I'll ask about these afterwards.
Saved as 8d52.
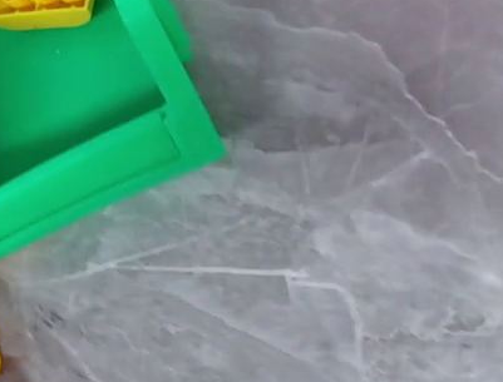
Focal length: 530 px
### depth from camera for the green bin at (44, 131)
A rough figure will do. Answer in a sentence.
The z-distance from the camera to the green bin at (44, 131) is 24cm.

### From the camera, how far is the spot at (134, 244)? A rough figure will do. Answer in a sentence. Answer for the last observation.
From where the picture was taken, the spot at (134, 244) is about 23cm away.

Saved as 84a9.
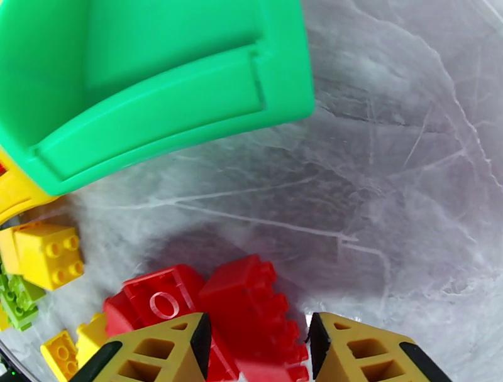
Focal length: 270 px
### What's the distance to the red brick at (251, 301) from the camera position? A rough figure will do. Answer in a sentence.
Along the camera's viewing axis, the red brick at (251, 301) is 9cm out.

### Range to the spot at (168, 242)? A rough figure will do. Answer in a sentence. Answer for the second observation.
From where the picture was taken, the spot at (168, 242) is about 12cm away.

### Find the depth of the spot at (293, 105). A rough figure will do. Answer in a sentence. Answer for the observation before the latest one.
The spot at (293, 105) is at a depth of 22cm.

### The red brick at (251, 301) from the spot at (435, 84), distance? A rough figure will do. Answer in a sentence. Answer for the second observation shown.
The red brick at (251, 301) and the spot at (435, 84) sit about 13cm from each other.

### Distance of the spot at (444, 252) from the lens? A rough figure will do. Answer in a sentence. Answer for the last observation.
The depth of the spot at (444, 252) is 10cm.

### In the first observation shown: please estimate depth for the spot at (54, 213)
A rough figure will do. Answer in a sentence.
The depth at the spot at (54, 213) is 20cm.

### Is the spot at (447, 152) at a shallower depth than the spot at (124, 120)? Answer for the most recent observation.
Nope.

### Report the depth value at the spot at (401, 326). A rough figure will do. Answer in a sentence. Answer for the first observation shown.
The range from the camera to the spot at (401, 326) is 21cm.

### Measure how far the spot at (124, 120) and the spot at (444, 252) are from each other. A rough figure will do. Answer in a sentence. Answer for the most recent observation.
Measured in 3D, the distance from the spot at (124, 120) to the spot at (444, 252) is 15cm.

